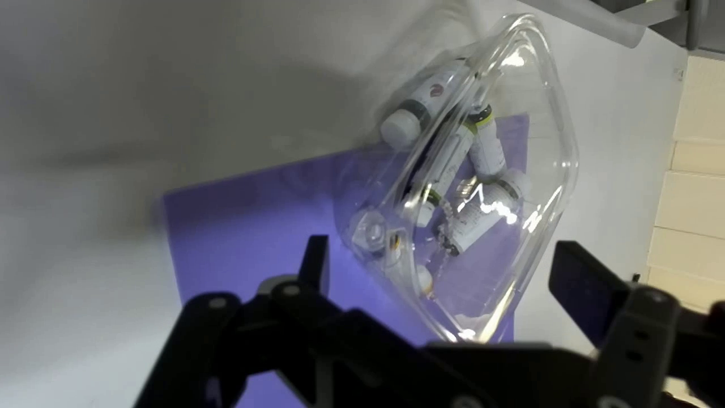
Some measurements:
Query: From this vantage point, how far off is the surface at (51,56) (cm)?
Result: Roughly 14.9 cm from the viewpoint.
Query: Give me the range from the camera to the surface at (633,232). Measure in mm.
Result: The camera is 771 mm from the surface at (633,232).
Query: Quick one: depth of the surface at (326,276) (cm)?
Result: Roughly 14.5 cm.
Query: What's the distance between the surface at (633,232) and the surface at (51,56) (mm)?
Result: That's roughly 878 mm.
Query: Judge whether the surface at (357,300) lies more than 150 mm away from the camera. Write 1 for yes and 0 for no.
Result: 1
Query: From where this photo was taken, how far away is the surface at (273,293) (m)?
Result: Depth: 0.114 m.
